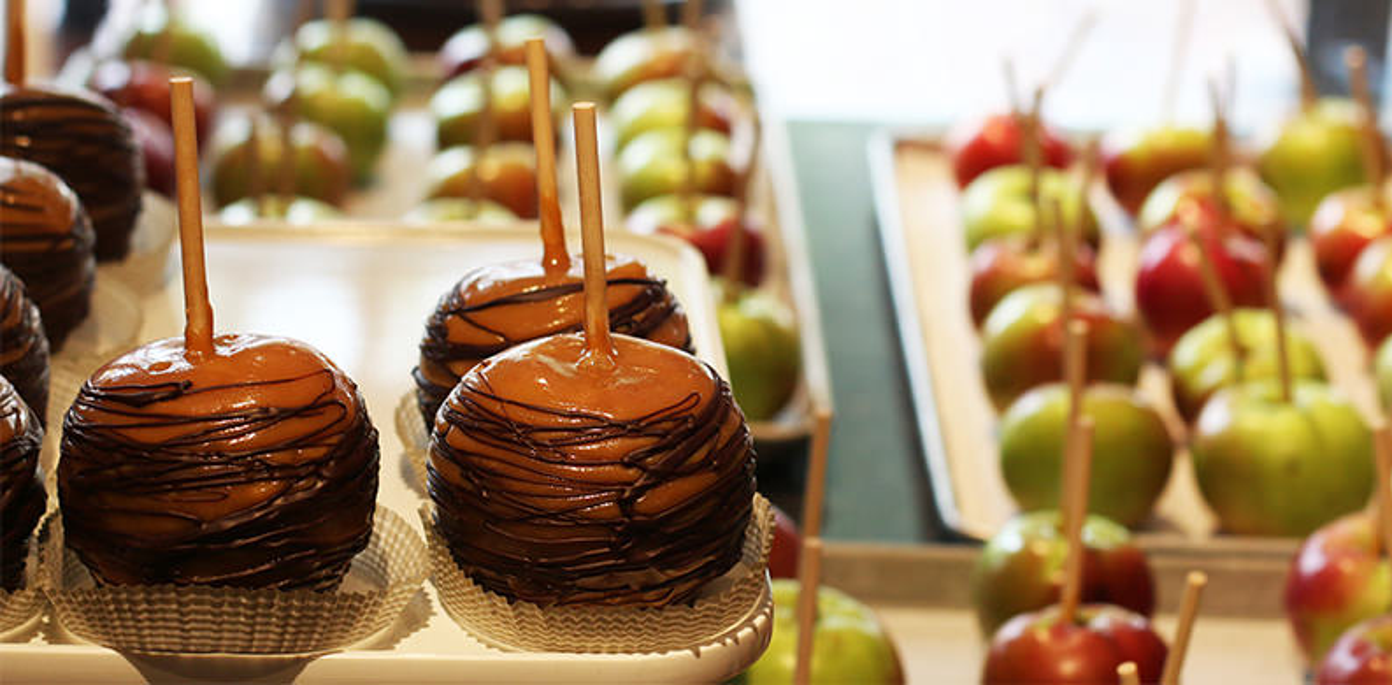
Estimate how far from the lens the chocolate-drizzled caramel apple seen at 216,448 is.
28.5 in
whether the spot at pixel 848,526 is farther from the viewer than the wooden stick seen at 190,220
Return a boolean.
True
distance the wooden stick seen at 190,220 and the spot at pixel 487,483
4.2 in
